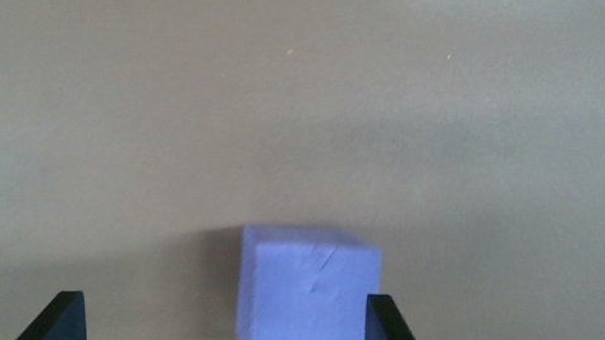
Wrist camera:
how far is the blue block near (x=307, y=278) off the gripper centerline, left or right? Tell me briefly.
3 cm right.

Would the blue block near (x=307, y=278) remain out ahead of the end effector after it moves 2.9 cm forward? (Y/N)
Y

